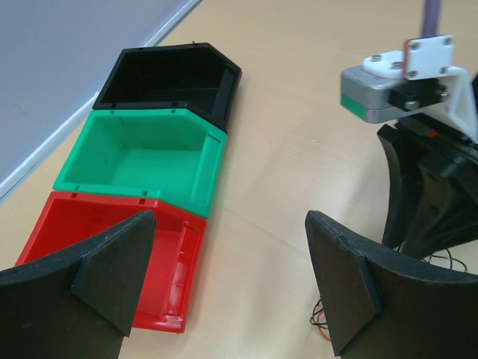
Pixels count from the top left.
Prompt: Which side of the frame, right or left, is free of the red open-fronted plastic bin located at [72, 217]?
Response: right

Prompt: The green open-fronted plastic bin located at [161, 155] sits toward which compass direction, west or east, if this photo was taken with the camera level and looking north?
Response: west

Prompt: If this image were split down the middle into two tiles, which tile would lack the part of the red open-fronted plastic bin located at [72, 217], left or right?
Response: right

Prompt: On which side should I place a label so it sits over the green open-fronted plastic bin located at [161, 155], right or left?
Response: left

